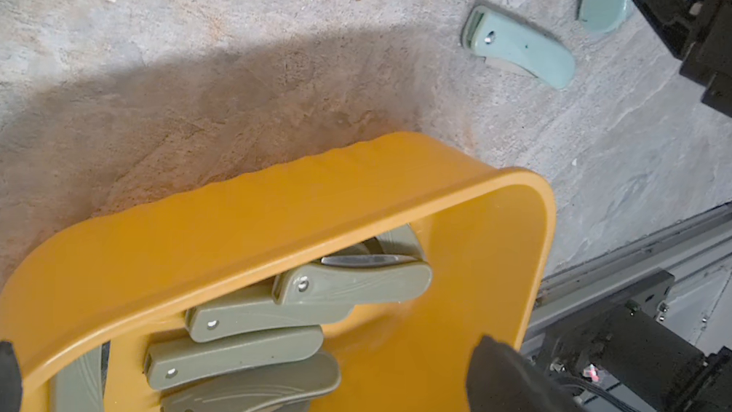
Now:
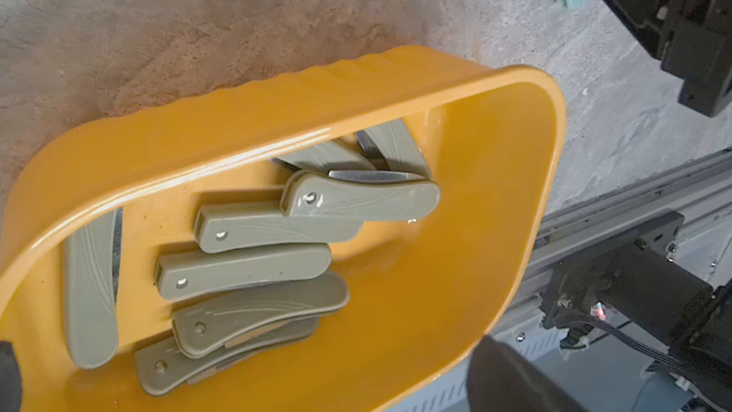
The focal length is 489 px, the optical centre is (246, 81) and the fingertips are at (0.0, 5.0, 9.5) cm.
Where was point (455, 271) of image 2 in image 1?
[448, 352]
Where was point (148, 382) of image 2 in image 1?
out of view
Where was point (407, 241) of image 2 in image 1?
[398, 317]
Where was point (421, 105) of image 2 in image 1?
[417, 212]
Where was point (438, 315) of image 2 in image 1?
[431, 396]
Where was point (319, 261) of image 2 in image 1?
[310, 343]
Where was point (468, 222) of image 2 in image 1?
[460, 303]
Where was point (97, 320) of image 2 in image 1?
out of view
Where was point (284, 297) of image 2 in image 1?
[275, 381]
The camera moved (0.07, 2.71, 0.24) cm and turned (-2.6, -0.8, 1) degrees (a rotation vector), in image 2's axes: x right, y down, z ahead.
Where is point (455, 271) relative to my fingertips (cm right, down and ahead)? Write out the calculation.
Match in image 1: (448, 352)
Lens distortion: small, but non-square pixels can throw off triangulation
Estimated depth ≈ 26.9 cm
Right of the camera ≈ 11.6 cm
Down from the camera ≈ 9.8 cm
Offset = (right, down, depth) - fingertips = (11.6, 9.8, 26.9) - (0.0, 5.0, 9.5) = (11.6, 4.8, 17.4) cm
Between the fingers? no
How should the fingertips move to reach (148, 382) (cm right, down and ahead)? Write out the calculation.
Match in image 1: out of view, so can't triangulate
Estimated depth ≈ 22.6 cm
Right of the camera ≈ -4.5 cm
Down from the camera ≈ 13.0 cm
Offset = (right, down, depth) - fingertips = (-4.5, 13.0, 22.6) - (0.0, 5.0, 9.5) = (-4.5, 8.0, 13.1) cm
Between the fingers? no
